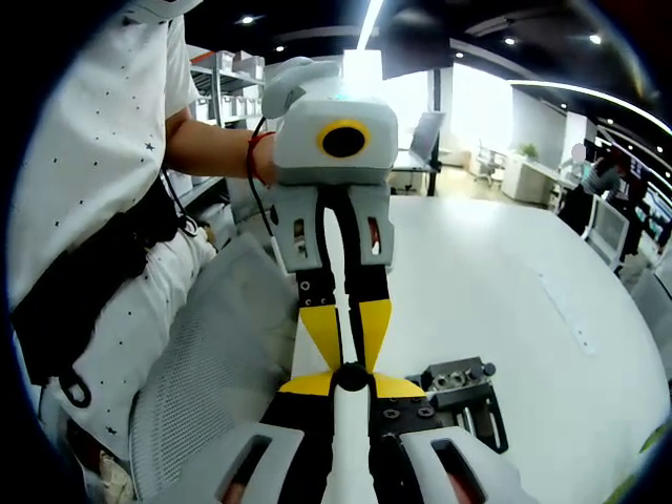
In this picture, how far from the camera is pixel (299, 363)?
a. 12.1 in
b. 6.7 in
a
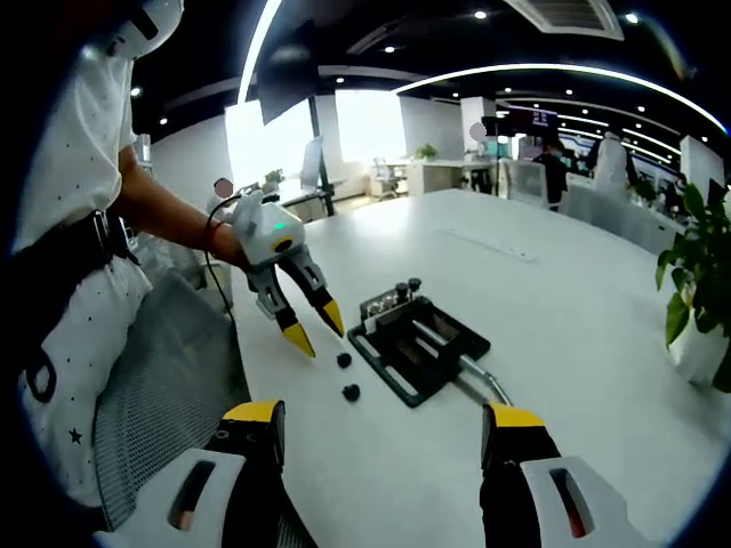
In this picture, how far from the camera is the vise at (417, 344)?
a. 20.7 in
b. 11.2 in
b
